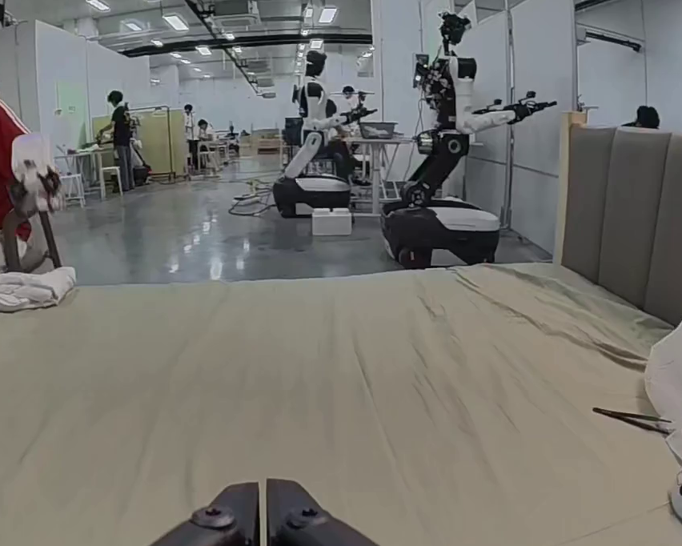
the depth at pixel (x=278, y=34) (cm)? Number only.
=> 705.6
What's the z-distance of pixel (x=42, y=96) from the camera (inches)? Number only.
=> 210.0
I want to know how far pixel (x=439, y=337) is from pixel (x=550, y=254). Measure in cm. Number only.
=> 243.7
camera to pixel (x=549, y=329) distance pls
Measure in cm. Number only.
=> 74.3
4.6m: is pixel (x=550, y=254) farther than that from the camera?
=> nope
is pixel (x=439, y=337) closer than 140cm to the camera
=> yep
